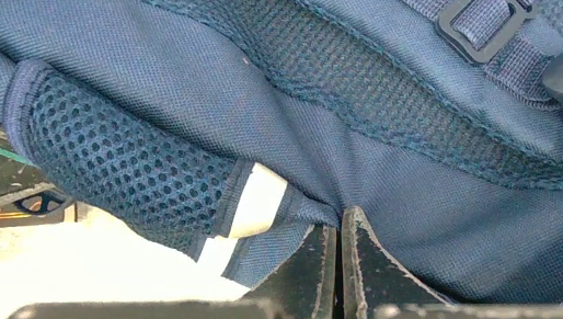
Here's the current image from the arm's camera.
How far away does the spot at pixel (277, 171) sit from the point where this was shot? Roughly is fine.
14 centimeters

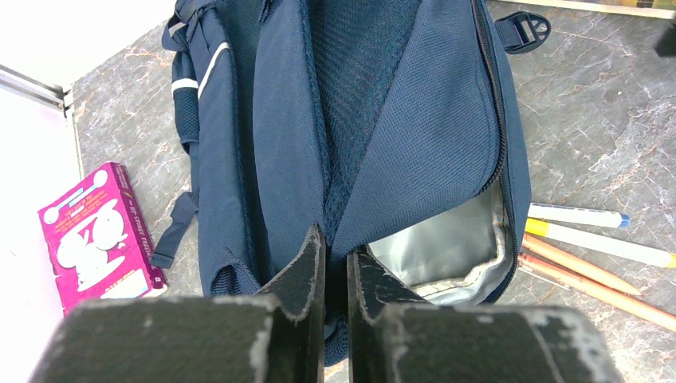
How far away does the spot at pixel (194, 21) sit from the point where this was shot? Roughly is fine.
36 centimeters

